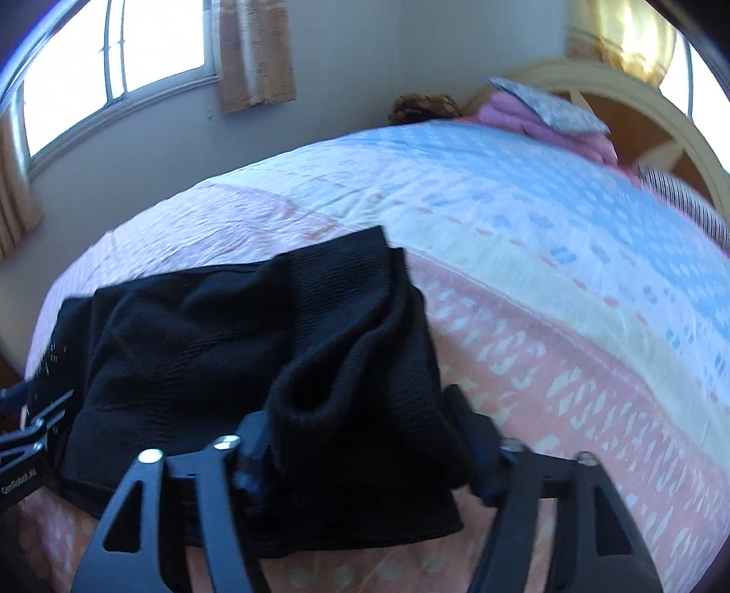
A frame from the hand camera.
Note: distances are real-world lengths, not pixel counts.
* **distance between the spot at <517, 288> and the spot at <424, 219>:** 11.2 cm
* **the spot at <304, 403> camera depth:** 8.6 cm
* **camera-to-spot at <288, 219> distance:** 25.9 cm
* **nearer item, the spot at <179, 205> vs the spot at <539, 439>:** the spot at <539, 439>
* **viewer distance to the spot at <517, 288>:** 17.6 cm
